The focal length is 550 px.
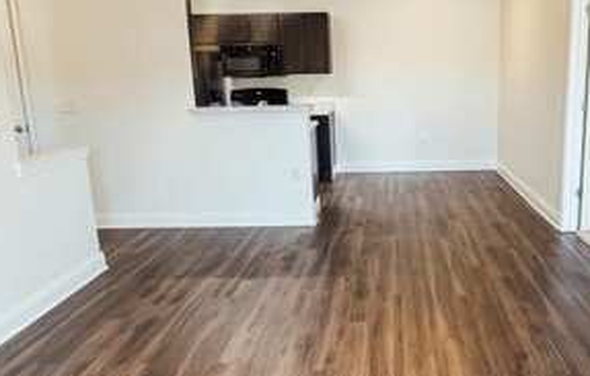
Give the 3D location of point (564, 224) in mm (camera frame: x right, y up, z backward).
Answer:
(2318, -320, -4380)

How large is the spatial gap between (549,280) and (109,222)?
3.96 m

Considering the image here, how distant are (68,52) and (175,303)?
2709mm

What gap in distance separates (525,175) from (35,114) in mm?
4796

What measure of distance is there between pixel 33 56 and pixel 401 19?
4190mm

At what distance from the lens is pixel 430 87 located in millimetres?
7211

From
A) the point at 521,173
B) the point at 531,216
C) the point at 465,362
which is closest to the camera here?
the point at 465,362

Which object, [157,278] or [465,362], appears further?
[157,278]

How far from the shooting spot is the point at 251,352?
9.53ft

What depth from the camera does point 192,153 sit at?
207 inches

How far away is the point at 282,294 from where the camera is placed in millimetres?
3613

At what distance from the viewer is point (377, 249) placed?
4350 millimetres

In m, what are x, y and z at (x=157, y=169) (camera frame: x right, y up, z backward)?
(-1.19, 0.16, -5.33)

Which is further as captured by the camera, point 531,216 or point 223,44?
point 223,44

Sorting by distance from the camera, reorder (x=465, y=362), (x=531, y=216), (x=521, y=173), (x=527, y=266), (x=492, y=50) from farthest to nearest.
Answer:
(x=492, y=50) > (x=521, y=173) > (x=531, y=216) > (x=527, y=266) > (x=465, y=362)

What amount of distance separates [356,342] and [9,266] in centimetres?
199

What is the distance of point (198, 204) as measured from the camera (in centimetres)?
536

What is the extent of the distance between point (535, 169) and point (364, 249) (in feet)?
7.12

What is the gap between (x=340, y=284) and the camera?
12.1 ft

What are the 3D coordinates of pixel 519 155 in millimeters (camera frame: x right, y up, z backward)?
(2576, 375, -5933)

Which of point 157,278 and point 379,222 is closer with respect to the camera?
point 157,278

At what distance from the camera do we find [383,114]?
7384 millimetres

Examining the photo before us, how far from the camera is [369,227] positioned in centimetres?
500
